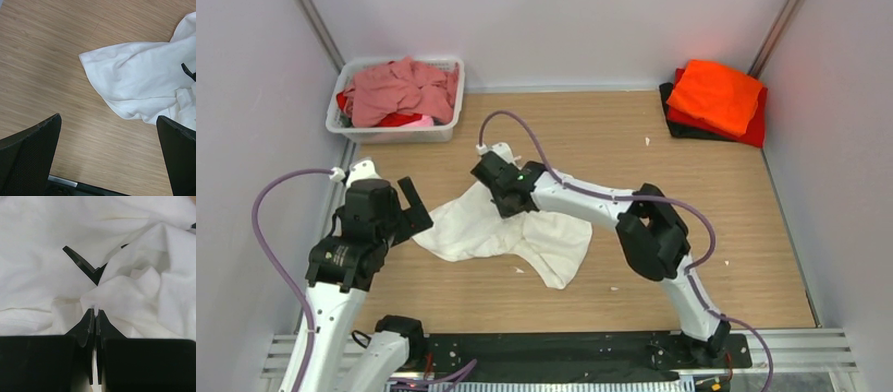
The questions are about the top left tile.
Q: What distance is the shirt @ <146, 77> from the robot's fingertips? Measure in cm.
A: 23.0
